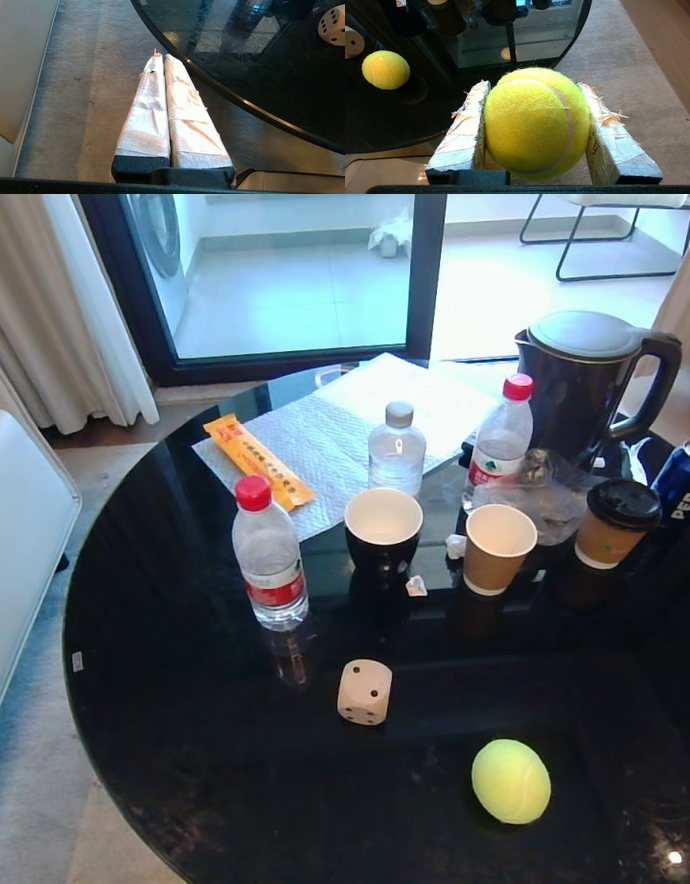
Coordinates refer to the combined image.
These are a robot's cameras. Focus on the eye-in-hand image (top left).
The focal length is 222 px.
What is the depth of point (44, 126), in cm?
71.6
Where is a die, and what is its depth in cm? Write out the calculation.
Location: (340, 24)
Endpoints: (339, 5), (339, 46)
Size in pixels = 46 − 5 = 41 px
Physical size ≈ 6.6 cm
Distance from the camera = focal length × physical size ÷ size in pixels = 222 × 6.6 ÷ 41 = 35.7 cm
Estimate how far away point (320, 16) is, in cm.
40.7
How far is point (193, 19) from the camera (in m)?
0.392
